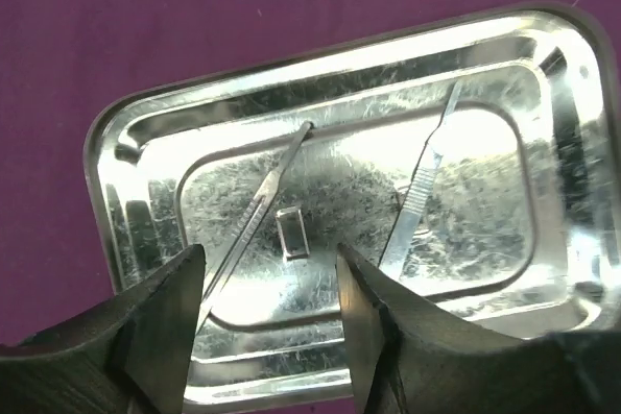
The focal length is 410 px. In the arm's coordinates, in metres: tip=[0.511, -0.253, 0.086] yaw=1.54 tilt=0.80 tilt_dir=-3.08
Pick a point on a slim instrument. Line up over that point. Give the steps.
Slim instrument: pixel (261, 204)
Where the gripper would land: (287, 224)
Error right in the image ≈ -0.013 m
Error up in the image ≈ 0.010 m
Image right, in the arm's axes = (cos(yaw), sin(yaw)) = (cos(1.54), sin(1.54)) = (0.031, 1.000)
Image up, in the arm's axes = (-sin(yaw), cos(yaw)) = (-1.000, 0.031)
Move = error right × image right + error up × image up = -0.013 × (0.031, 1.000) + 0.010 × (-1.000, 0.031) = (-0.010, -0.013) m
Goal = tip + move = (0.511, -0.253) + (-0.010, -0.013) = (0.501, -0.266) m
Distance to move = √((-0.010)² + (-0.013)²) = 0.016 m
Lined up before moving (within 0.02 m)? 0.016 < 0.02, so yes
